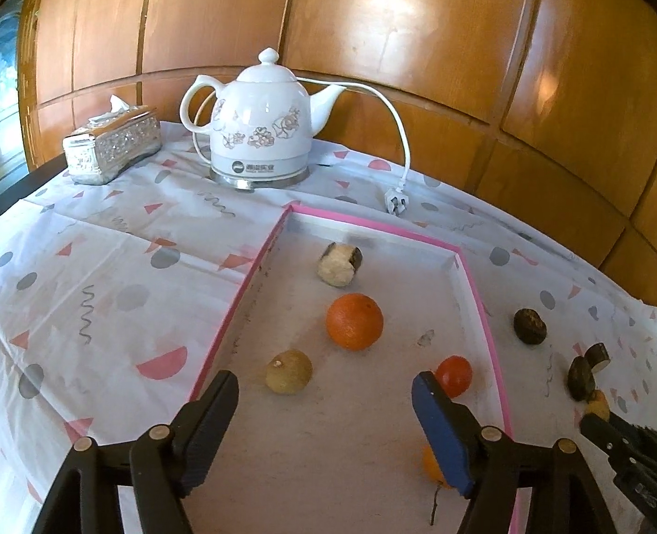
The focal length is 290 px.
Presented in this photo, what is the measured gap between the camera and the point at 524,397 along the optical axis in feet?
0.619

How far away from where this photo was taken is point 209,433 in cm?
7.3

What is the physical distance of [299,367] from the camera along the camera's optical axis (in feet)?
0.510

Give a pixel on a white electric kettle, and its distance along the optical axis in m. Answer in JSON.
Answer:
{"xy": [258, 129], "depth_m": 0.321}

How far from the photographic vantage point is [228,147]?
1.102ft

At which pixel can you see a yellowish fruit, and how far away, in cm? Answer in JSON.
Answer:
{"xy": [288, 371], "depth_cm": 15.2}

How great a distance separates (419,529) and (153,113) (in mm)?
650

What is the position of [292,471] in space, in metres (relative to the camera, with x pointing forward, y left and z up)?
(0.125, 0.019, -0.109)

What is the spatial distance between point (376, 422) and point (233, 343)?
0.347 ft

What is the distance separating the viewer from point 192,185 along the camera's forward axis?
13.62 inches

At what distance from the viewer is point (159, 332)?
180 millimetres

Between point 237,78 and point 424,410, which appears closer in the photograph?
point 424,410

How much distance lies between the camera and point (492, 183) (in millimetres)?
442

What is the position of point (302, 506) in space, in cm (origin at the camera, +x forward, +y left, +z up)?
(11.0, 1.3, -12.3)

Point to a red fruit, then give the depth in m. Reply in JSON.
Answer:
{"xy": [454, 375], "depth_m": 0.165}

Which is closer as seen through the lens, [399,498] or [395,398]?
[399,498]

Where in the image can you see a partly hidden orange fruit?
(430, 462)

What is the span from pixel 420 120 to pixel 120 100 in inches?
21.00

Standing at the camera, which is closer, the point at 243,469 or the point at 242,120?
the point at 243,469

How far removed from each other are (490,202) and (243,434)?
1.707 feet

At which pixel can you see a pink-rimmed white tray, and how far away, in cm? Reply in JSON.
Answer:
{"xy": [373, 422], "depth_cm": 15.6}

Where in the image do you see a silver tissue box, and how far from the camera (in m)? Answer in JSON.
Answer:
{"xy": [111, 142], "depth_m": 0.336}

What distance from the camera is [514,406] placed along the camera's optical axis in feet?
0.590
